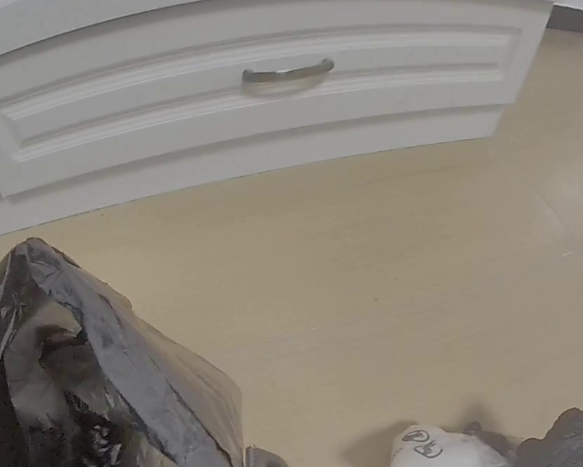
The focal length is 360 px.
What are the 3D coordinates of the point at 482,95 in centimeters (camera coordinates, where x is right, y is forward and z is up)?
(30.3, 53.7, 21.7)

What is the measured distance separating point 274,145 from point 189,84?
0.525 ft

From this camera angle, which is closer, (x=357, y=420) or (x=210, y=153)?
(x=357, y=420)

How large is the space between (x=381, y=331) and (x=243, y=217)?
0.23 metres

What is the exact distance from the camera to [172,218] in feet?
1.61

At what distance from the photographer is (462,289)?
1.443 ft

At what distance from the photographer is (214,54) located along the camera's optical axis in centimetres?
37.4

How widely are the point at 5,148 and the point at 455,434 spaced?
1.872 ft

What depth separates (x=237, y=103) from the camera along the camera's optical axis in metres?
0.43

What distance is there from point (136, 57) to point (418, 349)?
437mm

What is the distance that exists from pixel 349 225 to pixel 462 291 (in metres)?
0.17

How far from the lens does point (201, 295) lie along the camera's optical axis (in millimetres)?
419

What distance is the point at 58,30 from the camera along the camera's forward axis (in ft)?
0.93

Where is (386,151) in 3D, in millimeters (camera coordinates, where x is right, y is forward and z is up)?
(157, 593, 134)

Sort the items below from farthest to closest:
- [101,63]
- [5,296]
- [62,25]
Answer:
[101,63], [62,25], [5,296]

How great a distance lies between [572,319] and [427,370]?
233 millimetres

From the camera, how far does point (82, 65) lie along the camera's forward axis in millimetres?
327

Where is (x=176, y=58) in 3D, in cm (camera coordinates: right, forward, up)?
(-11.9, 36.3, 19.1)

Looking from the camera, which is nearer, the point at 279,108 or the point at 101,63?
the point at 101,63

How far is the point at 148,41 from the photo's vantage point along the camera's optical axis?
337 millimetres

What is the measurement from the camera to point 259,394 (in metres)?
0.35

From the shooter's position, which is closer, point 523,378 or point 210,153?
point 523,378

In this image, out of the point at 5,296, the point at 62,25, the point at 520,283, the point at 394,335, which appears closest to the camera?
the point at 5,296
